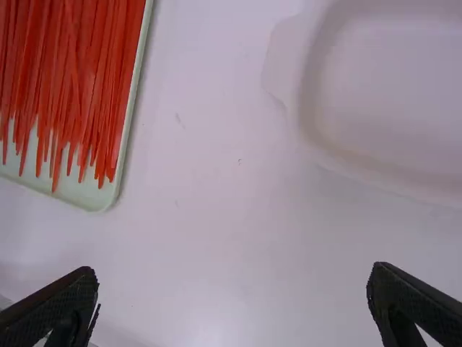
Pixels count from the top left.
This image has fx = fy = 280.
Determine the left-right offset of the shallow plastic dish seen at column 364, row 72 from the fingertips. Answer in cm. Digits only. Count right as positive. 10.7
How much more must the gripper move forward for its fingers to be level with the shallow plastic dish seen at column 364, row 72 (cm)? Digits only. 17.3
Determine, in the wrist camera frame, whether the TCP must shift up or down to point straight at the shallow plastic dish seen at column 364, row 72. up
